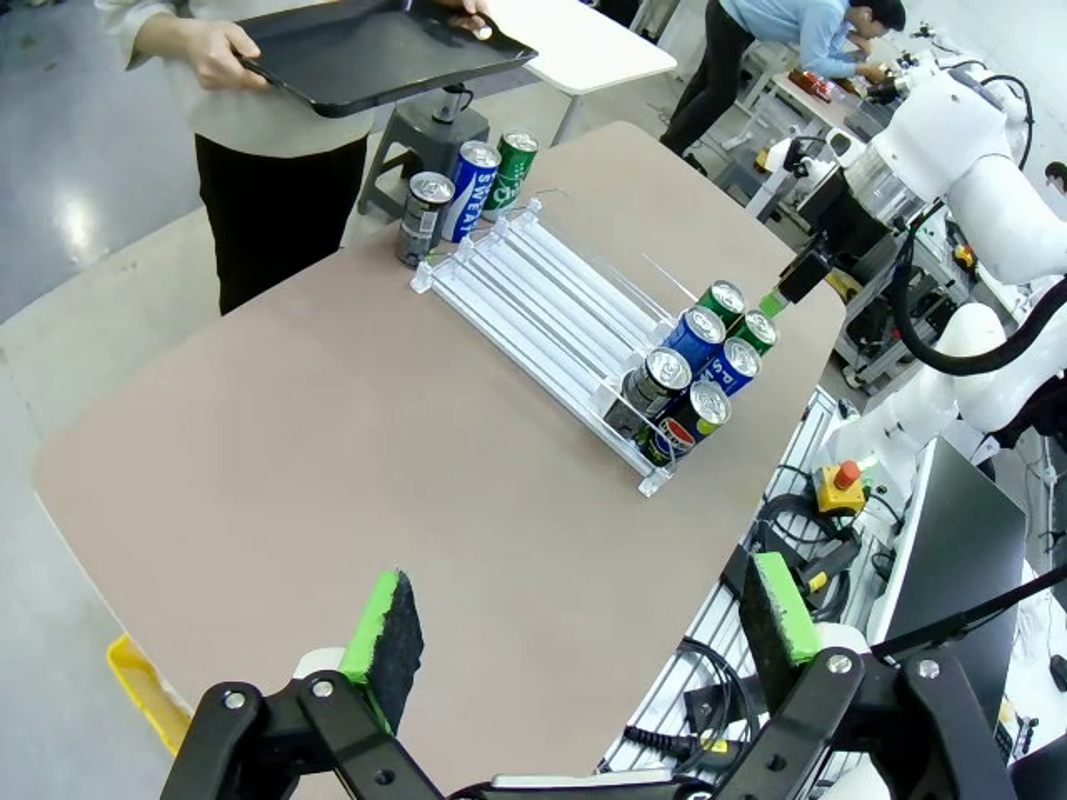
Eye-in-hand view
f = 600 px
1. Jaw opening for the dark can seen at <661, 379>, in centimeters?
roughly 5.3 cm
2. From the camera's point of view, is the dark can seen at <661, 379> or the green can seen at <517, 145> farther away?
the green can
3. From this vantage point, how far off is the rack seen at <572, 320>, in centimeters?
roughly 76.7 cm
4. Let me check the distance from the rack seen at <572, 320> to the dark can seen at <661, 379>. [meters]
roughly 0.200 m
